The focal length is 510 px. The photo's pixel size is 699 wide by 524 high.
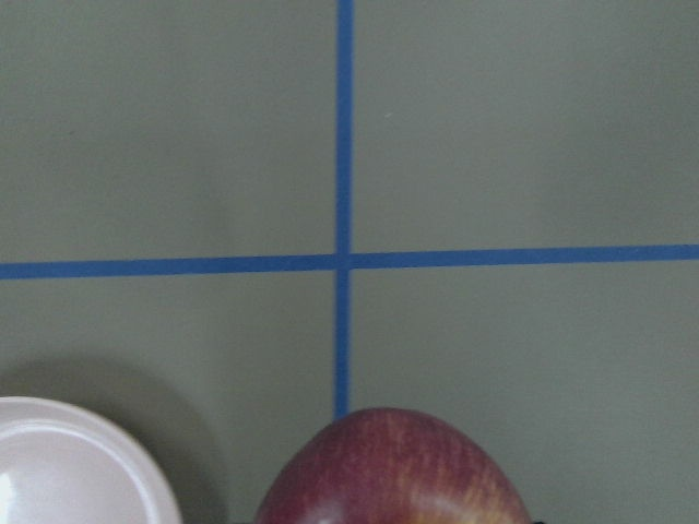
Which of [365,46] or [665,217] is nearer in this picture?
[365,46]

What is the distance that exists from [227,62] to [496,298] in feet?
0.715

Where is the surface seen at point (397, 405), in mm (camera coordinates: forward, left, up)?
(326, -31, -91)

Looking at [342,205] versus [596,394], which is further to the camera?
[596,394]

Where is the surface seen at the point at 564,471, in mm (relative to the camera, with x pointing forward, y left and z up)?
(336, -142, -137)

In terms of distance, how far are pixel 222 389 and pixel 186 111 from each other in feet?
0.556

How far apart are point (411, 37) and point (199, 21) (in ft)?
0.409

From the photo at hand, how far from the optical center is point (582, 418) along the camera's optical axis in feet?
1.095

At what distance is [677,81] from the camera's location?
312mm

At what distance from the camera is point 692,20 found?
0.308 m

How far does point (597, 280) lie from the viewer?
0.324m

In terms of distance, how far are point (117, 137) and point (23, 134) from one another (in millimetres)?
55

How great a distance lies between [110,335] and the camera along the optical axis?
31.0 centimetres

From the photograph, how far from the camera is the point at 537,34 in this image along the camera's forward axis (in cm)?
30.7

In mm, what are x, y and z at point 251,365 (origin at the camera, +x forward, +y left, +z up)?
(315, 61, -63)

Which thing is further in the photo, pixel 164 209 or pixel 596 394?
pixel 596 394

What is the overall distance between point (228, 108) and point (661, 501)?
1.249ft

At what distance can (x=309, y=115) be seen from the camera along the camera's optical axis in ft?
0.991

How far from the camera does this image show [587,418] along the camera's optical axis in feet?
1.096

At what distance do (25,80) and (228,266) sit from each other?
0.524 feet

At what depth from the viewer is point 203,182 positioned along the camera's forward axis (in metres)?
0.304
